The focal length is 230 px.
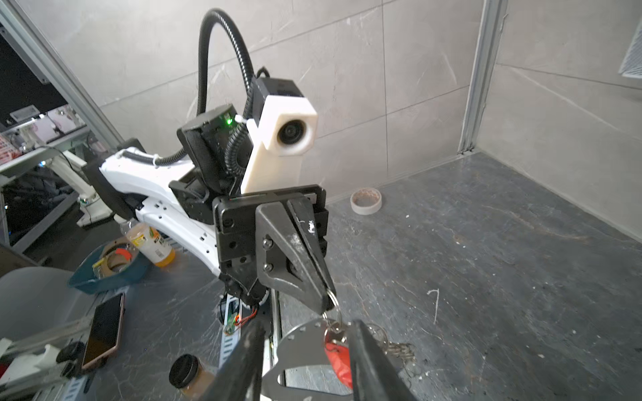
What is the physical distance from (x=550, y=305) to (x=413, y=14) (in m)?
0.65

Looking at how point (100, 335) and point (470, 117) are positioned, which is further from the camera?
point (470, 117)

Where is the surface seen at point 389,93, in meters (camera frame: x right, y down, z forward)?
(0.242, -0.296, 0.659)

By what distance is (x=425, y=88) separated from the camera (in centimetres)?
66.9

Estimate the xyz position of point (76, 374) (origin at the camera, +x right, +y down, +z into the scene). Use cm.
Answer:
(-52.5, 37.2, 51.3)

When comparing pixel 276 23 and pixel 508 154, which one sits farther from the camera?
pixel 508 154

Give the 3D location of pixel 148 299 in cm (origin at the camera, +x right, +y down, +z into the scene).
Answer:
(-44.3, 26.0, 63.3)

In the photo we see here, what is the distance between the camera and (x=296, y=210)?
173 mm

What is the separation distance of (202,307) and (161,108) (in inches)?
19.25

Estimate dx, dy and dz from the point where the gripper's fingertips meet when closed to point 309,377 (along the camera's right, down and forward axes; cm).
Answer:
(0.7, 24.7, 31.0)

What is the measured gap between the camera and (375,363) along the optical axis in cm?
6.7

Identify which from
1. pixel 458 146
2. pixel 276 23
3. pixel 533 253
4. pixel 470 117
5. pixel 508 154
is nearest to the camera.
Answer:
pixel 533 253

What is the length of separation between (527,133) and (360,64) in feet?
1.55

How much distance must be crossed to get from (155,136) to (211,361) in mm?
544

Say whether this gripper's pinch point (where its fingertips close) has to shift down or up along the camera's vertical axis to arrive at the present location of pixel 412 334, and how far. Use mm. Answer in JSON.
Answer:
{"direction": "down", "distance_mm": 178}

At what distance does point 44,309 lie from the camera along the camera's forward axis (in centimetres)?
81.3

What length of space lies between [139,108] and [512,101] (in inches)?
38.76

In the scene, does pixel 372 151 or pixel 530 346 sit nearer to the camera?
pixel 530 346

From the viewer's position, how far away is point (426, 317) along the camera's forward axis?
424mm

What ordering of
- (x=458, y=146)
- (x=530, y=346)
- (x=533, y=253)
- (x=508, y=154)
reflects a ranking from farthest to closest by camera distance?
(x=458, y=146) > (x=508, y=154) > (x=533, y=253) > (x=530, y=346)

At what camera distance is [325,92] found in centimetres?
62.8

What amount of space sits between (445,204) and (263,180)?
1.911 ft

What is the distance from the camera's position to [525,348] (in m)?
0.36

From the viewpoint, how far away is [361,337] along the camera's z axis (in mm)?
80

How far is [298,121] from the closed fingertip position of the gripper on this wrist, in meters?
0.11

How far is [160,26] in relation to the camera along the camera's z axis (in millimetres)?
495

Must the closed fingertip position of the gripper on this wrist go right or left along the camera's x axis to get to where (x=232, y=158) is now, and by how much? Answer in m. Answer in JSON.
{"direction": "left", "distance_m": 0.069}
